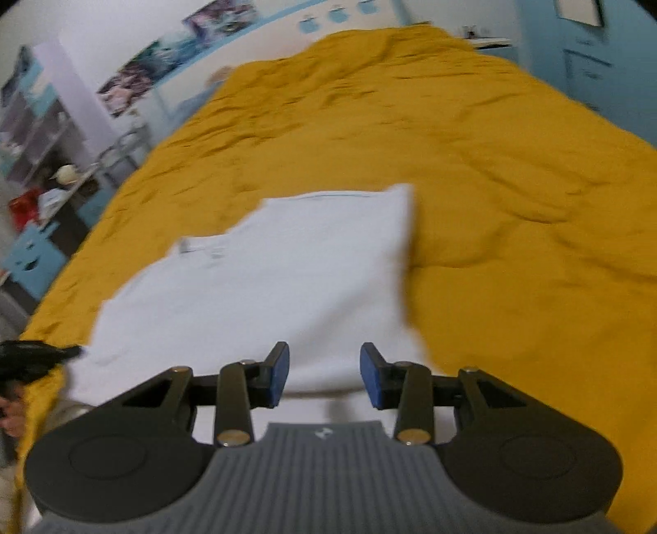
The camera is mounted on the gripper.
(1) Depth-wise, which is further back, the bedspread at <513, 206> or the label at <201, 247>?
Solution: the label
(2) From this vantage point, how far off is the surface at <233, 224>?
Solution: 16.9 inches
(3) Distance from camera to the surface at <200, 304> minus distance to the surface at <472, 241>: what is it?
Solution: 3.6 inches
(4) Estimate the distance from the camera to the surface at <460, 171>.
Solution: 11.6 inches
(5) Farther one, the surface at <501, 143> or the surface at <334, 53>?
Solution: the surface at <334, 53>
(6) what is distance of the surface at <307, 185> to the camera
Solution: 16.1 inches
